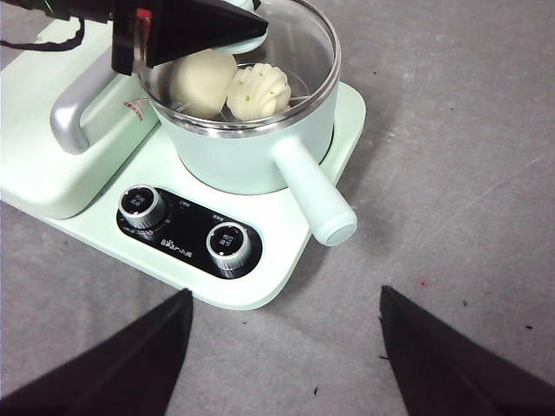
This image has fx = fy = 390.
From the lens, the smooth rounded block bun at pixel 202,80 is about 326 mm away.
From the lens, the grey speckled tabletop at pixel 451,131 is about 439 mm away.
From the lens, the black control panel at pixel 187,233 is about 326 mm away.
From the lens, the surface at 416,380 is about 95 mm away.
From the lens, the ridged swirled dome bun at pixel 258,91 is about 321 mm away.
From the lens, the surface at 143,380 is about 90 mm away.
